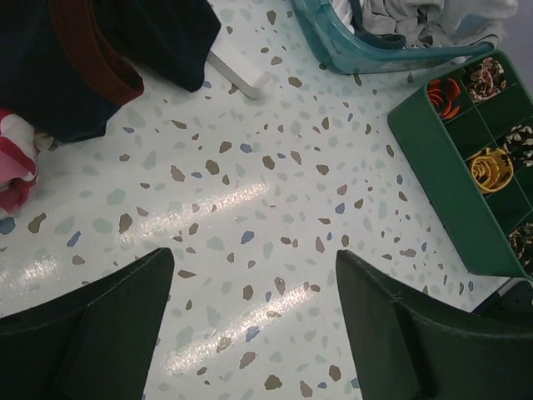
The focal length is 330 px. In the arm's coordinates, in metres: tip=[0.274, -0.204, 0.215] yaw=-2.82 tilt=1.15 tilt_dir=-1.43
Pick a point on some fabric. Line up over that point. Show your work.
Fabric: at (65, 81)
Spot straight below the gripper: (187, 276)
Error right in the image ≈ -0.102 m
Error up in the image ≈ 0.111 m
Image right, in the arm's axes = (cos(yaw), sin(yaw)) = (cos(-2.82), sin(-2.82)) = (-0.949, -0.316)
Image up, in the arm's axes = (-sin(yaw), cos(yaw)) = (0.316, -0.949)
Move = error right × image right + error up × image up = -0.102 × (-0.949, -0.316) + 0.111 × (0.316, -0.949) = (0.132, -0.073) m
Target = tip + move = (0.274, -0.204) + (0.132, -0.073) = (0.406, -0.277) m
Length of the move = √(0.132² + (-0.073)²) = 0.151 m
Already lined up (within 0.02 m)? 0.151 ≥ 0.02, so no
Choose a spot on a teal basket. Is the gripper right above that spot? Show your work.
Teal basket: at (336, 47)
Spot straight below the gripper: (187, 276)
Error right in the image ≈ 0.164 m
Error up in the image ≈ 0.292 m
Image right, in the arm's axes = (cos(yaw), sin(yaw)) = (cos(-2.82), sin(-2.82)) = (-0.949, -0.316)
Image up, in the arm's axes = (-sin(yaw), cos(yaw)) = (0.316, -0.949)
Move = error right × image right + error up × image up = 0.164 × (-0.949, -0.316) + 0.292 × (0.316, -0.949) = (-0.063, -0.329) m
Target = tip + move = (0.274, -0.204) + (-0.063, -0.329) = (0.211, -0.533) m
Length of the move = √((-0.063)² + (-0.329)²) = 0.335 m
Lined up (within 0.02 m)? 0.335 ≥ 0.02, so no
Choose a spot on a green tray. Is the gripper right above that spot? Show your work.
Green tray: at (478, 221)
Spot straight below the gripper: (187, 276)
Error right in the image ≈ 0.374 m
Error up in the image ≈ 0.077 m
Image right, in the arm's axes = (cos(yaw), sin(yaw)) = (cos(-2.82), sin(-2.82)) = (-0.949, -0.316)
Image up, in the arm's axes = (-sin(yaw), cos(yaw)) = (0.316, -0.949)
Move = error right × image right + error up × image up = 0.374 × (-0.949, -0.316) + 0.077 × (0.316, -0.949) = (-0.331, -0.191) m
Target = tip + move = (0.274, -0.204) + (-0.331, -0.191) = (-0.057, -0.395) m
Length of the move = √((-0.331)² + (-0.191)²) = 0.382 m
Lined up (within 0.02 m)? 0.382 ≥ 0.02, so no
